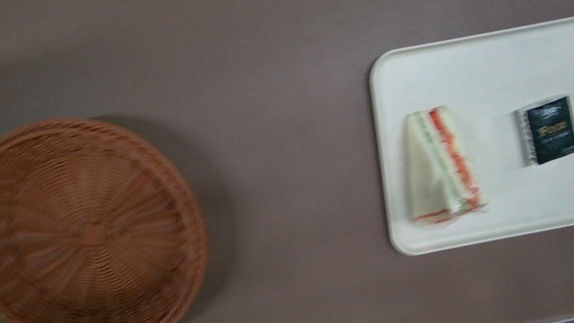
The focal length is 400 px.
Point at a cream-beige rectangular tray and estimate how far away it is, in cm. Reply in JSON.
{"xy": [485, 75], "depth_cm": 49.6}
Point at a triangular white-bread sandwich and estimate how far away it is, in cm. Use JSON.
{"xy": [445, 187], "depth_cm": 49.0}
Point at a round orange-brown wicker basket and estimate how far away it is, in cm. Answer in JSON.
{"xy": [84, 241], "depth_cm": 50.6}
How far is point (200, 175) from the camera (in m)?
0.509
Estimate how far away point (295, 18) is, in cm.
47.4
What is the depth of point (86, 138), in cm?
45.7
